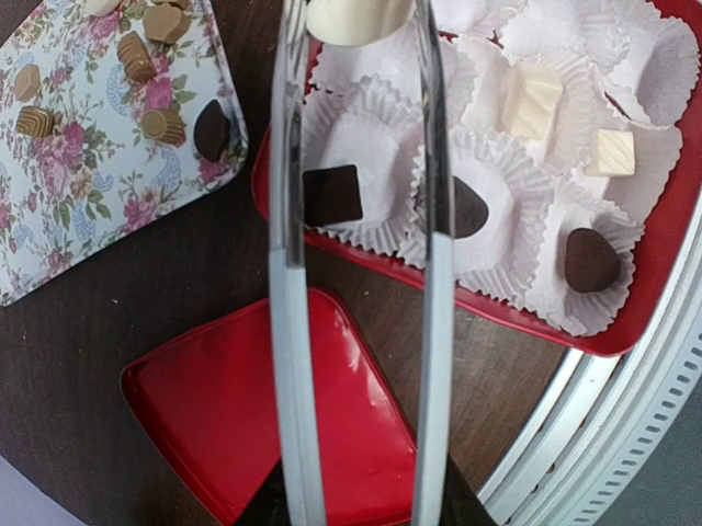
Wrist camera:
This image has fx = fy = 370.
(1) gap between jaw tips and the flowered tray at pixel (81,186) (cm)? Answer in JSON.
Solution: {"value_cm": 24.7}
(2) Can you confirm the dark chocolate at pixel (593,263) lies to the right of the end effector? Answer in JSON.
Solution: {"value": true}
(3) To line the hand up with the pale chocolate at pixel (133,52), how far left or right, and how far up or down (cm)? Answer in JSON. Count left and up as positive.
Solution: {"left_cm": 13.3, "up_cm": 13.7}
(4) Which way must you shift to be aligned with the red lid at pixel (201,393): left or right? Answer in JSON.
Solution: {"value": "left"}
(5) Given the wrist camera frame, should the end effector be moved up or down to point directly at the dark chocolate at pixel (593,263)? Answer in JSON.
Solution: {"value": "up"}
